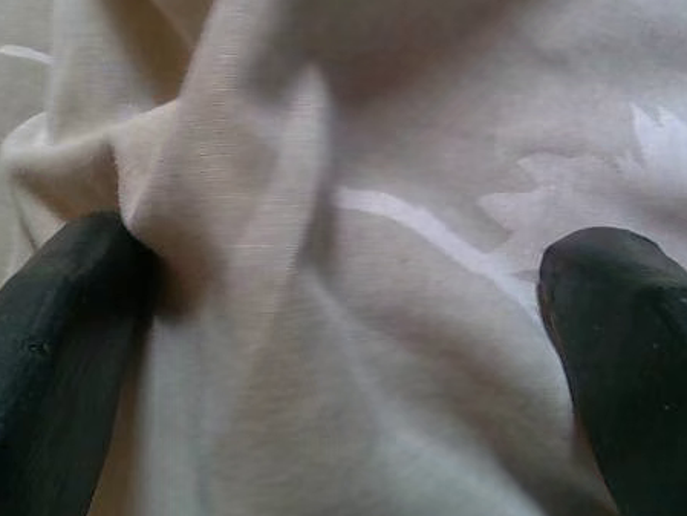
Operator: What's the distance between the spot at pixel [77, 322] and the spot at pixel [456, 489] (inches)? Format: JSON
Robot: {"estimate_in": 2.0}
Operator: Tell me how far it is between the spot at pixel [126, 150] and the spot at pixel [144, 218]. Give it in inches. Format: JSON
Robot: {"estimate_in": 0.5}
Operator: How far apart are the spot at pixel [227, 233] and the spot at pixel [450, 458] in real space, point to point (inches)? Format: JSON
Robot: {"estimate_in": 1.6}
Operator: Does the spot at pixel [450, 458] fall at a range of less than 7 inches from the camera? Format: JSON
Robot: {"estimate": true}
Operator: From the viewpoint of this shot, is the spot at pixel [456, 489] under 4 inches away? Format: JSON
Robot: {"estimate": true}
